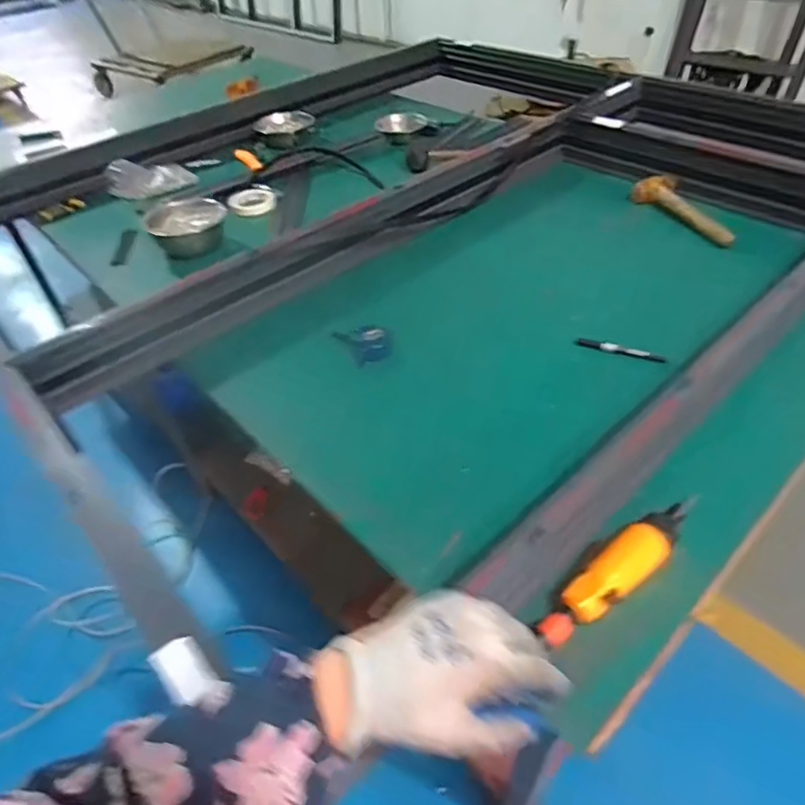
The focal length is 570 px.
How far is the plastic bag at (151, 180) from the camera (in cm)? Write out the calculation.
Edges: (105, 174), (197, 182)
True span across the line of sight ≈ 23.8 cm
Apparent span = √((197 − 105)² + (182 − 174)²) = 92 px
Distance from the camera = focal length × true span / apparent span = 570 × 23.8 / 92 = 147.5 cm
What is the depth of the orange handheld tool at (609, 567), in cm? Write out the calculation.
Edges: (534, 633), (688, 507)
True span across the line of sight ≈ 21.3 cm
Apparent span = √((688 − 534)² + (633 − 507)²) = 199 px
Distance from the camera = focal length × true span / apparent span = 570 × 21.3 / 199 = 61.0 cm
